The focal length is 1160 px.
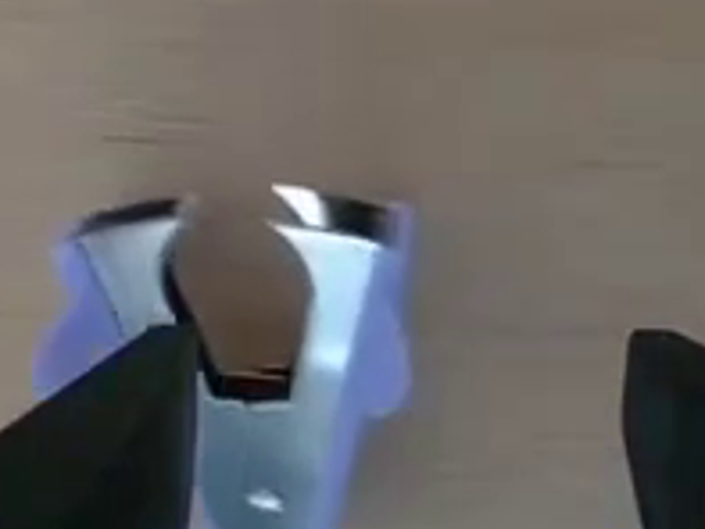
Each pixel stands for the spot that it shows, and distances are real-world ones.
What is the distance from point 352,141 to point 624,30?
1.46 inches

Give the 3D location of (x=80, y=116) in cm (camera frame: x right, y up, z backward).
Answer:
(-3.7, 2.0, -15.5)

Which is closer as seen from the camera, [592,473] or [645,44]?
[645,44]

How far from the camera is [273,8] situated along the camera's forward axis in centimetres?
14.7

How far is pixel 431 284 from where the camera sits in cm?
15.8

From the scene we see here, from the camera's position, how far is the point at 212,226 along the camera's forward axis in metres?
0.16

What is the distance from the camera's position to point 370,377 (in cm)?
14.4

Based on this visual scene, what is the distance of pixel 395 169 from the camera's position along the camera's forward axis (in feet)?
0.50

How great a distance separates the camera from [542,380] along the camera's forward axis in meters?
0.16

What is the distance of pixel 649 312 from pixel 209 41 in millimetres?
68

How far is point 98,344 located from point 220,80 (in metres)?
0.04

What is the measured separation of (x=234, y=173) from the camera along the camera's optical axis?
15.5 cm

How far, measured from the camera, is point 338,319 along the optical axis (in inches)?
5.48

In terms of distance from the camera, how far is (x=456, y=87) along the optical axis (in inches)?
5.82

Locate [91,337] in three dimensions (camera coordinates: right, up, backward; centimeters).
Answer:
(-3.4, -0.9, -15.2)

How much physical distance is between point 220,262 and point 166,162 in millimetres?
16

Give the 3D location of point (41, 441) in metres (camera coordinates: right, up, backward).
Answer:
(-0.021, -0.012, -0.079)

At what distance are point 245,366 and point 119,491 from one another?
8.7 cm
